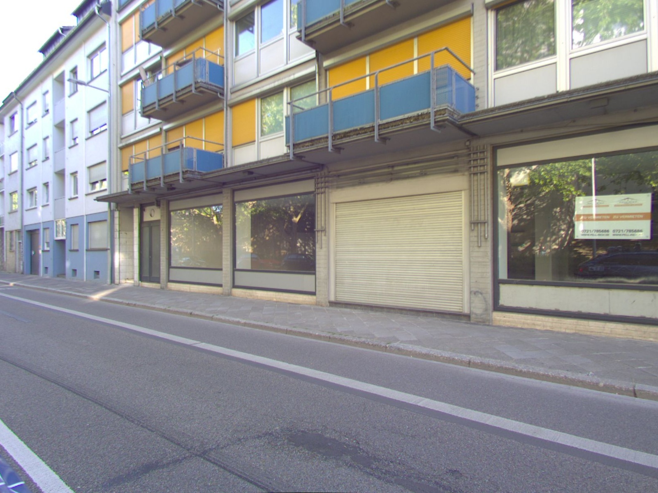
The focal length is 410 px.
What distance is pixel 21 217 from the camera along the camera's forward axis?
91.8 ft

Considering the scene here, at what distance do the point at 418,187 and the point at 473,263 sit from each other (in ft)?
6.44

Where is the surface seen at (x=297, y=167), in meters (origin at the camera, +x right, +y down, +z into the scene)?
(-0.84, -2.04, 10.88)

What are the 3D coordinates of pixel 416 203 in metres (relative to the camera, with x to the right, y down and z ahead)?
(1.90, -0.91, 9.05)

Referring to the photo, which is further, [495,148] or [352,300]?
[352,300]

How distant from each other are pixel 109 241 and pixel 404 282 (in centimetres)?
1457

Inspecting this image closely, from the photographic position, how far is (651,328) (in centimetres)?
654

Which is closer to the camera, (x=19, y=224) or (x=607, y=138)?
(x=607, y=138)

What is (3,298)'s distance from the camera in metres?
14.4

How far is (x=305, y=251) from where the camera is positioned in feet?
71.4

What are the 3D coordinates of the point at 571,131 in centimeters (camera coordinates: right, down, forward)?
(418, -194, 733)

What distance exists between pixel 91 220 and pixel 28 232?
457 inches

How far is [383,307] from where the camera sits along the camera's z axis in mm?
9423

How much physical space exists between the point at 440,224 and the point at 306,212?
38.6 feet

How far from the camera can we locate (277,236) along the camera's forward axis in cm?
2010

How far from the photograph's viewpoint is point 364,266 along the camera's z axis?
9.87m

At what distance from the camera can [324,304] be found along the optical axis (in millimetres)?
10477

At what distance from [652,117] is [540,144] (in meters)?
1.55

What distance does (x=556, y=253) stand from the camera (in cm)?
1221

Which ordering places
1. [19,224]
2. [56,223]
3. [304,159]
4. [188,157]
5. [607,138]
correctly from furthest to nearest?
[19,224]
[56,223]
[188,157]
[304,159]
[607,138]

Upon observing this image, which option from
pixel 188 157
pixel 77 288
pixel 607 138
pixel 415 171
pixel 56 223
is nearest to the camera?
pixel 607 138

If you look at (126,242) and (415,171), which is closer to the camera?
(415,171)

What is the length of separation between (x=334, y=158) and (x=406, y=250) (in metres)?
2.72
